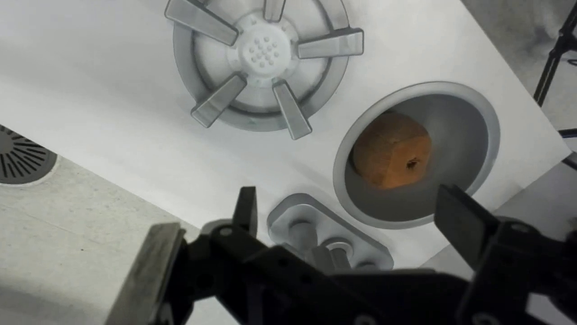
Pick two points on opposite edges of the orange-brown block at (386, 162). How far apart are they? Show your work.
Real size ≈ 8.1 cm
Endpoints: (371, 185), (415, 121)
Size in pixels = √((415 − 371)² + (185 − 121)²) = 78 px
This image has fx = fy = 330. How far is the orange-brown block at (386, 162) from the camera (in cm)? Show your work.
Distance = focal length × real size ÷ size in pixels = 330 × 8.1 ÷ 78 = 34.3 cm
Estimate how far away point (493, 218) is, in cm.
12.7
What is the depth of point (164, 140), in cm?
30.3
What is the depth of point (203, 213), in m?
0.35
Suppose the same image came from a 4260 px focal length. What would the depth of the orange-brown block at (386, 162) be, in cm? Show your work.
Distance = focal length × real size ÷ size in pixels = 4260 × 8.1 ÷ 78 = 442.4 cm
